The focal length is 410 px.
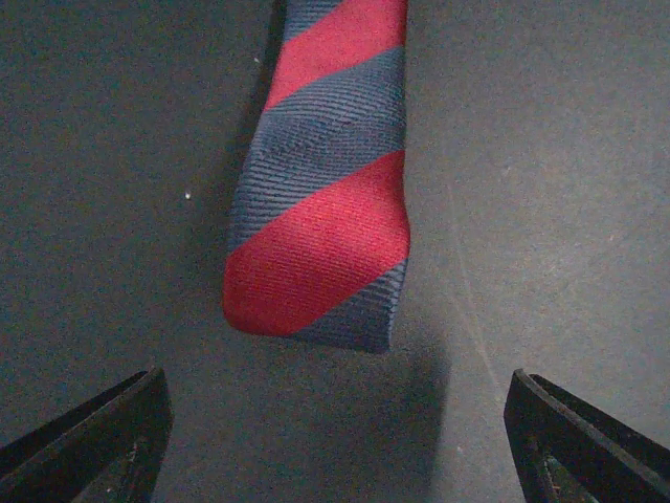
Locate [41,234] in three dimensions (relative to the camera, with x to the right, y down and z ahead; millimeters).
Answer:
(-92, -6, 127)

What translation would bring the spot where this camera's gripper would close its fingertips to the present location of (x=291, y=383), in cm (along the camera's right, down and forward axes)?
(-1.4, 0.5, 2.7)

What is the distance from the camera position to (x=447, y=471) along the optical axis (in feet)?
0.394

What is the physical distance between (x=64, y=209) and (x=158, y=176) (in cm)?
3.1

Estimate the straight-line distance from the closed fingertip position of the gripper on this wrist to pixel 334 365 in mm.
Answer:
27

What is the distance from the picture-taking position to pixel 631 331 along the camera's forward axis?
12.1 centimetres

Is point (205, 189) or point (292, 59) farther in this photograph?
point (205, 189)

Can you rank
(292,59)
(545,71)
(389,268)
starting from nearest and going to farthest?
(389,268), (292,59), (545,71)

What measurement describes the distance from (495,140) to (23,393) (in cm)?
16.4

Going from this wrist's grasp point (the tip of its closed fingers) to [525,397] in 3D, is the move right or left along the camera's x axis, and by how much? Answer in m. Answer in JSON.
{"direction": "right", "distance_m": 0.038}

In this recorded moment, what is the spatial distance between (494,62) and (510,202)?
4.4 centimetres

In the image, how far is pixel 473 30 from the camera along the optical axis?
12.7 cm

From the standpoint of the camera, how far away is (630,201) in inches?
4.85

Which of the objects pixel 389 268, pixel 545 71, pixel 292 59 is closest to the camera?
pixel 389 268

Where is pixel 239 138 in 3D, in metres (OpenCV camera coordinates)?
(-0.030, -0.036, 0.127)

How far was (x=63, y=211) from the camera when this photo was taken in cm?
12.7

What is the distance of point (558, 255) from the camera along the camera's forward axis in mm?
123

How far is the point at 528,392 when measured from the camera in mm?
82

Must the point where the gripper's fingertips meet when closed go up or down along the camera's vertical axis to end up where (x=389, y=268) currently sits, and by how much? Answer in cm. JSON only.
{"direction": "up", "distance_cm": 3.0}

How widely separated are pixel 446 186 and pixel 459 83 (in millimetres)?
33

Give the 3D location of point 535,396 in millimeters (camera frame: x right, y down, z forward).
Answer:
(39, 28, 79)

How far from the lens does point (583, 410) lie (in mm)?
72

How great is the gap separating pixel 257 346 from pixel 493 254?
0.076 meters

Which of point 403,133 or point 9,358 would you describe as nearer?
point 403,133

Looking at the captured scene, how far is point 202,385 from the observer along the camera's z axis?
12.3cm

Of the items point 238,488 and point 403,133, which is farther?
point 238,488

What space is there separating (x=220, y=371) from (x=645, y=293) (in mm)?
130
